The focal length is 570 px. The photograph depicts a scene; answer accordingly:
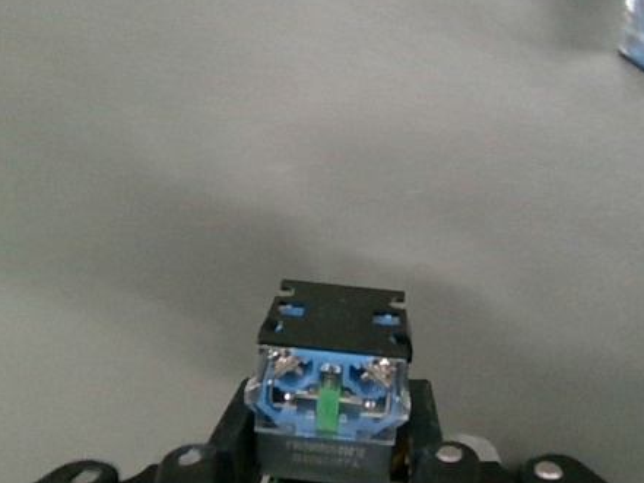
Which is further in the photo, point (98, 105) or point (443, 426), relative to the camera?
point (443, 426)

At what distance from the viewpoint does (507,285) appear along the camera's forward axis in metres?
0.195

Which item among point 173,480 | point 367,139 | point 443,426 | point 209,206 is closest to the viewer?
point 173,480

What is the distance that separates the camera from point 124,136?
0.198 meters

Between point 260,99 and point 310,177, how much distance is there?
3.0cm

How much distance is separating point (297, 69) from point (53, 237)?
118mm

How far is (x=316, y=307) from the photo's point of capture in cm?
14.5

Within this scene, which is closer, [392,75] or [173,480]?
[173,480]

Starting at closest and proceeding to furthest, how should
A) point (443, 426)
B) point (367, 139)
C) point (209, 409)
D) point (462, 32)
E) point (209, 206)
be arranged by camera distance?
1. point (462, 32)
2. point (367, 139)
3. point (209, 206)
4. point (443, 426)
5. point (209, 409)

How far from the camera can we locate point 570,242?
0.601 feet

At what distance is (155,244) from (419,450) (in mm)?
133

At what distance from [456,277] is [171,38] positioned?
0.123 meters

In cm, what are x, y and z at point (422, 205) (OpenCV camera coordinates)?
(3.4, -1.2, 18.7)

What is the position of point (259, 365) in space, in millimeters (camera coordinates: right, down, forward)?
(-14, 29, 134)

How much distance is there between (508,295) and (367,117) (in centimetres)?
8.1

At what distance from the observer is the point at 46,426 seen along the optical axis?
0.278 meters

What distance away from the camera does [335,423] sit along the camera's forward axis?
0.128 meters

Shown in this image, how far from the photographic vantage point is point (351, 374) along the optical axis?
0.130 meters

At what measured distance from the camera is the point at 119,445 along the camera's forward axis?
274 millimetres

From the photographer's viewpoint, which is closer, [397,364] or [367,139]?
[397,364]

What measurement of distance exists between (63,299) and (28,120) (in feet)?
0.245

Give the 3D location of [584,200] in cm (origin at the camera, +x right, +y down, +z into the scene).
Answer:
(8.5, -1.3, 17.5)

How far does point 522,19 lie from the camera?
0.508 ft
